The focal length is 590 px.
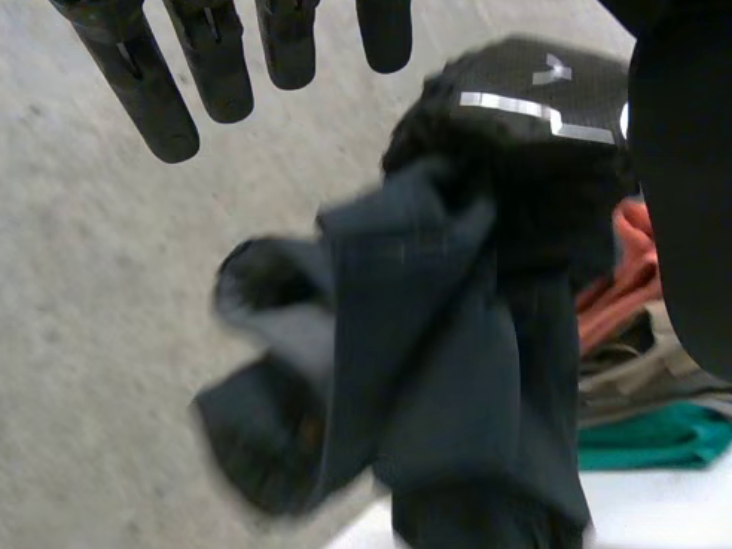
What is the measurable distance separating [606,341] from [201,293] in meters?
0.444

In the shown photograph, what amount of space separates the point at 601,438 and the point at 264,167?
531mm

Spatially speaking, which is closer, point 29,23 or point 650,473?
point 650,473

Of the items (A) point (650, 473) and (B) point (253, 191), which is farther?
(B) point (253, 191)

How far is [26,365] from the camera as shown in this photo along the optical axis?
55.5cm

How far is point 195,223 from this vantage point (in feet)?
2.312

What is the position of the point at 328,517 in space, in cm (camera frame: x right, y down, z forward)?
(-4.7, 30.1, 71.7)

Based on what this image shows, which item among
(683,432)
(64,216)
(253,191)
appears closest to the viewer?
(683,432)

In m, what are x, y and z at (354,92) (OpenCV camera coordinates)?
(-0.017, -0.290, 0.944)

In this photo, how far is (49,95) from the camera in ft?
2.078

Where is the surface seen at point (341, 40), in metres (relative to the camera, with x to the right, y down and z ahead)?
(-0.038, -0.376, 0.953)

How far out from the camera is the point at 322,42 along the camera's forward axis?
923mm

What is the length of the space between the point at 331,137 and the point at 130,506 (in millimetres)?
559

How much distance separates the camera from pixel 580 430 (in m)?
0.600

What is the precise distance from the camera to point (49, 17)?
65.7 cm

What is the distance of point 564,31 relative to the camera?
154.5 centimetres

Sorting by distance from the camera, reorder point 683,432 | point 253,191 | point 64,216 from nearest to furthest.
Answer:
point 683,432
point 64,216
point 253,191

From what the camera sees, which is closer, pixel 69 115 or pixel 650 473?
pixel 650 473

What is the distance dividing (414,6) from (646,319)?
2.688 feet

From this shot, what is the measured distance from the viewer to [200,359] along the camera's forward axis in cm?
66.4

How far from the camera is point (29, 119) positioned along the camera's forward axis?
0.614 m

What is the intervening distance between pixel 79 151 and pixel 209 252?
170mm

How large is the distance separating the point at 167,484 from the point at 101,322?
0.179 meters
